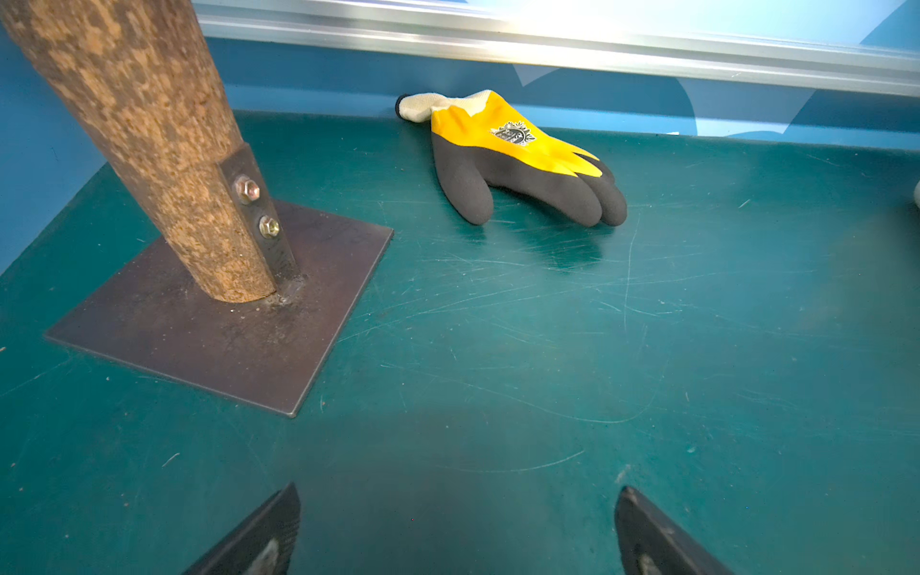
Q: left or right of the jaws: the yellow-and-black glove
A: Right.
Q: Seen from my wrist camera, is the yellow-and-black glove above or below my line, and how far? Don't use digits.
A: Eight centimetres up.
